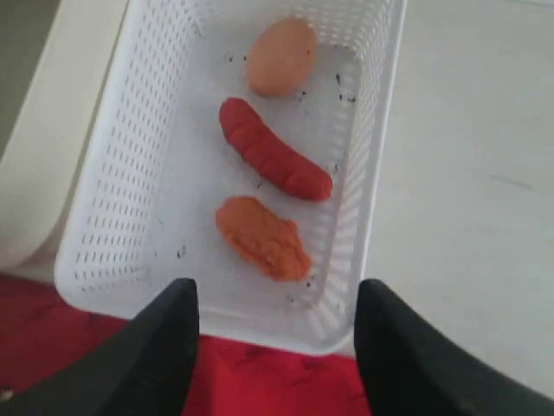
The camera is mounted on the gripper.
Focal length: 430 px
[request] Relative to where the hand is now, is the red cloth at pixel (241, 379) left or right?
[reply] left
[request] am I lined up on the egg at pixel (281, 56) to within 0.9 in
Answer yes or no.
[reply] no
[request] Report the distance the egg at pixel (281, 56) lies ahead of the fingertips along the gripper's heading.
[reply] around 7.7 in
